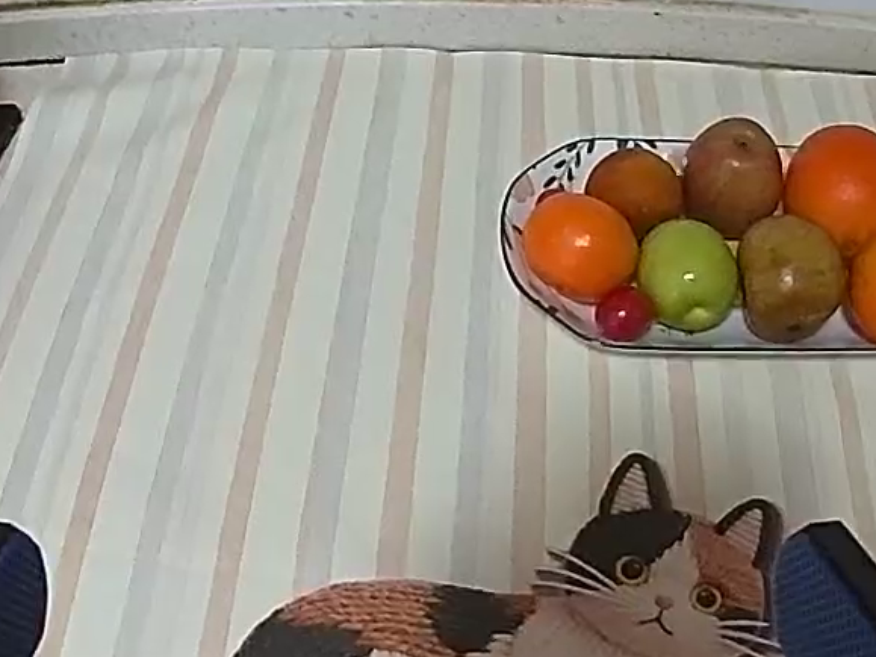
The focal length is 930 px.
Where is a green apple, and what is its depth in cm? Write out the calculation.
Pixel: (687, 276)
Opposite edges: (658, 224), (718, 321)
Size in pixels = sqrt((718 - 658)^2 + (321 - 224)^2) = 114 px
True size: about 6.1 cm
Distance = focal length * true size / size in pixels = 930 * 6.1 / 114 = 49.8 cm
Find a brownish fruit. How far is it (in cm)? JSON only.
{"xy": [730, 167], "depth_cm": 50.5}
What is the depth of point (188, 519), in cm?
45.2
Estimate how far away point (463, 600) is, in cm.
42.0
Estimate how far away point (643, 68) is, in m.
0.663
